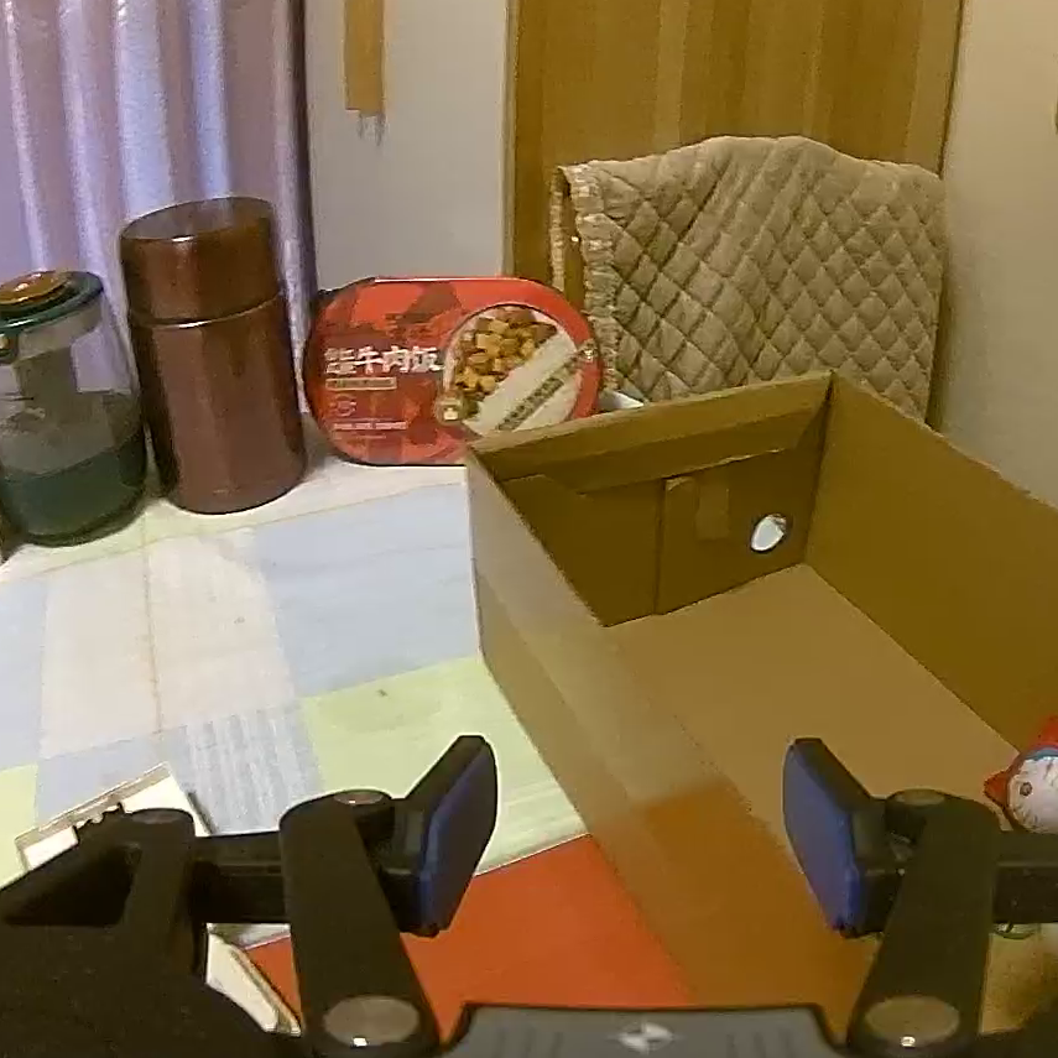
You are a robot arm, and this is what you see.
Q: In this image, is the red snack packet located at x=416, y=368 narrower than 70 millimetres? Write 1 for yes and 0 for no.
A: 0
Q: What's your best estimate of how long the red snack packet located at x=416, y=368 is? A rough figure will do. Write numbers in words.
A: Two hundred seven millimetres.
Q: If you measured straight from the brown canister located at x=203, y=279 to the cardboard box located at x=911, y=613 with a ruler, what would you get? A rough figure will do. Write numbers in words.
A: Four hundred fifty-nine millimetres.
